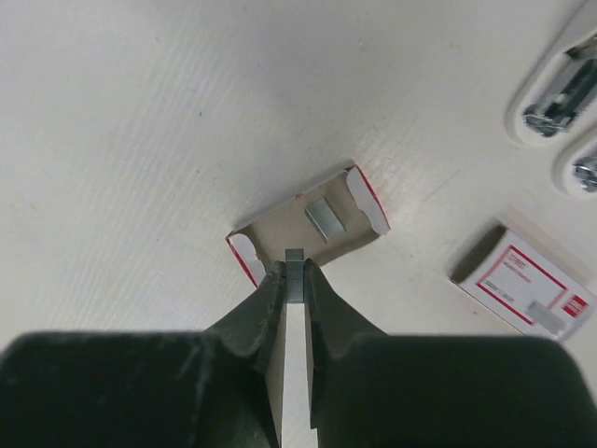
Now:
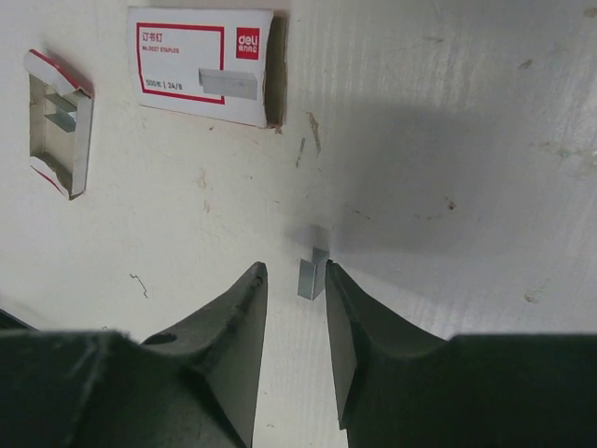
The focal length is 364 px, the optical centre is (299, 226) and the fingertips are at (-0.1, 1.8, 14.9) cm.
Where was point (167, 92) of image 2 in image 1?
[495, 296]
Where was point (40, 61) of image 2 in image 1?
[363, 183]
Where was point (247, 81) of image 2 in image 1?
[559, 325]
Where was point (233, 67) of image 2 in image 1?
[557, 312]
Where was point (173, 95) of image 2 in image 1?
[498, 300]
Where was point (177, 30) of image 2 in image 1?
[537, 270]
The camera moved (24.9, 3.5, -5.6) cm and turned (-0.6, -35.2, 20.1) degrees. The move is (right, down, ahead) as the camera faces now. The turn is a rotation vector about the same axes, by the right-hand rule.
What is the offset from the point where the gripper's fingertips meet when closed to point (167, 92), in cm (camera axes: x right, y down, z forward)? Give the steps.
In image 1: (495, 296)
Lens distortion: small
Corrected for the turn = (495, 296) rotated by (0.6, 35.2, -20.1) degrees = (1058, 150)
Parallax in x = 1058 − 167 = 891 px
Pixels from centre = 1058 − 299 = 759 px
Depth = (focal length × move right − pixels from centre × move ahead) / parallax = (364 × 24.9 − 759 × (-5.6)) / 891 = (9063.6 − (-4250.4)) / 891 = 13314 / 891 = 14.9 cm
Right of the camera = (x − centre x) × depth / focal length = (167 − 299) × 14.9 / 364 = -5.4 cm
Down from the camera = (y − centre y) × depth / focal length = (92 − 226) × 14.9 / 364 = -5.5 cm
Offset = (right, down, depth) − fingertips = (-5.4, -5.5, 14.9) − (-0.1, 1.8, 14.9) = (-5.3, -7.3, 0.0) cm
Between the fingers? no
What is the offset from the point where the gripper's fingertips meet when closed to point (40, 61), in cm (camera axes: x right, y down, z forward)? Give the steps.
In image 1: (363, 183)
Lens distortion: small
Corrected for the turn = (363, 183) rotated by (0.6, 35.2, -20.1) degrees = (627, 86)
Parallax in x = 627 − 40 = 587 px
Pixels from centre = 627 − 299 = 328 px
Depth = (focal length × move right − pixels from centre × move ahead) / parallax = (364 × 24.9 − 328 × (-5.6)) / 587 = (9063.6 − (-1836.8)) / 587 = 10900.4 / 587 = 18.6 cm
Right of the camera ≈ -13.4 cm
Down from the camera ≈ -8.6 cm
Offset = (right, down, depth) − fingertips = (-13.4, -8.6, 18.6) − (-0.1, 1.8, 14.9) = (-13.3, -10.4, 3.7) cm
Between the fingers? no
